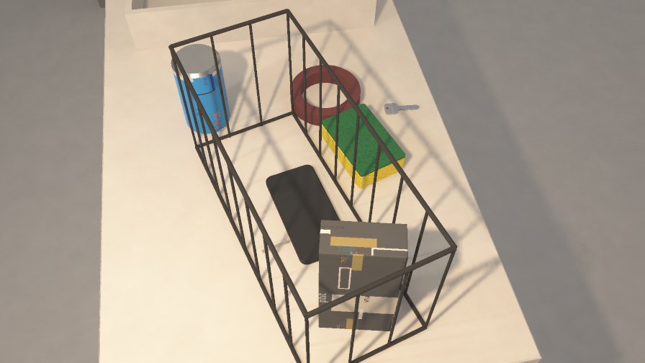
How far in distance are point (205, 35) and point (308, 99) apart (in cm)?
24.3

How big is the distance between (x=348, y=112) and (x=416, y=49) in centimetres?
144.6

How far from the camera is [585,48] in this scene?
2237mm

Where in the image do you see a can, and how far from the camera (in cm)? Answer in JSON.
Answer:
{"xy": [203, 84], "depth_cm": 80.7}

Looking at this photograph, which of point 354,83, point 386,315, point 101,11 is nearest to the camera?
point 386,315

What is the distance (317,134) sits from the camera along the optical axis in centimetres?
89.4

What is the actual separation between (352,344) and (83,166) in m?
1.509

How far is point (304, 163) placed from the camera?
0.862 meters

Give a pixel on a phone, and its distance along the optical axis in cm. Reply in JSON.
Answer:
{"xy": [301, 208], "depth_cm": 80.7}

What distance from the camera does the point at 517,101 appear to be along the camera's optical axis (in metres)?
2.078

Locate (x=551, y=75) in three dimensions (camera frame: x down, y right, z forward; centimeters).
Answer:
(-37.6, 81.8, 215.2)

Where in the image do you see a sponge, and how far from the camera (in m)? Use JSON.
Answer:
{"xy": [363, 145], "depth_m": 0.836}

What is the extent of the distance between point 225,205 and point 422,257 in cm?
27.0

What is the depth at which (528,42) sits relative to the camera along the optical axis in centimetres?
225.6

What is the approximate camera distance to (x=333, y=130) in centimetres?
85.3

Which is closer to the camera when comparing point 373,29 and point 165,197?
point 165,197

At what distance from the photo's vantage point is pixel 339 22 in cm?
101.5

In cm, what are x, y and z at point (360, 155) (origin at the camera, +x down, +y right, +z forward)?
(-3.6, 5.2, 82.7)

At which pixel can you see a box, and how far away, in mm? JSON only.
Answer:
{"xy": [359, 266], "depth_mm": 588}

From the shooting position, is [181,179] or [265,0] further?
[265,0]

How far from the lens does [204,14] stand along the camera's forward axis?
95.9 cm
